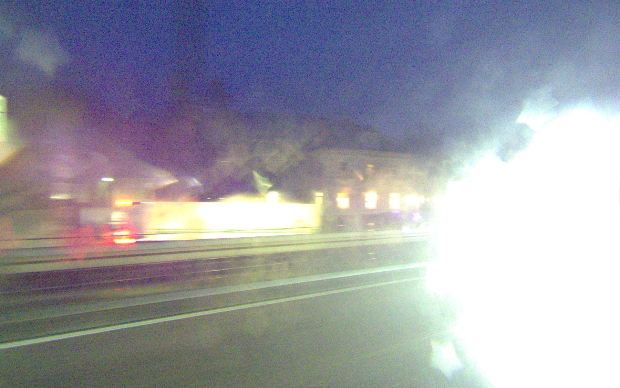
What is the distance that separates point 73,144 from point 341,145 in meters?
57.4

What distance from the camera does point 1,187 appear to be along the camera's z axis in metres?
21.7

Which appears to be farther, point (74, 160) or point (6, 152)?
point (74, 160)

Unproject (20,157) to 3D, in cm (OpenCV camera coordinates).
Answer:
(-2033, -259, 2215)

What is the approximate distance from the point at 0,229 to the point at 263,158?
61.3 ft

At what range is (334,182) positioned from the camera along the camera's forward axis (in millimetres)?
41780

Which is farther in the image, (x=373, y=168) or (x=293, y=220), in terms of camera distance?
(x=373, y=168)

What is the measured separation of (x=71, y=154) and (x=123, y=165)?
17.9 feet

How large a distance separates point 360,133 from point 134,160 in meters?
28.4

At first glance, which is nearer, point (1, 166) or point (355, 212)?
point (1, 166)

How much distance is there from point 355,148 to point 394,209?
10.8m

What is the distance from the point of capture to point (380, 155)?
44.5 m

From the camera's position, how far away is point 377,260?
290 inches

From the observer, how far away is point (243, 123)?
25.3 meters

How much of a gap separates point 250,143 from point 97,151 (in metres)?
65.7

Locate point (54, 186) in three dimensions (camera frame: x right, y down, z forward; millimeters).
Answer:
(-18754, -711, 23077)

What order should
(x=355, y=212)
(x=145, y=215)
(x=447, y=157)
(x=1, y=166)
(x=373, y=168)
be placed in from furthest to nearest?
(x=447, y=157) → (x=373, y=168) → (x=355, y=212) → (x=145, y=215) → (x=1, y=166)

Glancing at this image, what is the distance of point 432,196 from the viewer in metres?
52.3

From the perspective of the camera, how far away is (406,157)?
46.9 metres

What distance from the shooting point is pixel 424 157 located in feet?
169

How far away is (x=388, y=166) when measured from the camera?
45439mm

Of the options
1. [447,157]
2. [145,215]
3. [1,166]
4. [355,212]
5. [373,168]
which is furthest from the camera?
[447,157]

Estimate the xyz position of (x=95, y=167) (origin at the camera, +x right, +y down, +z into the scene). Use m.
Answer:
(-25.17, -3.18, 36.93)
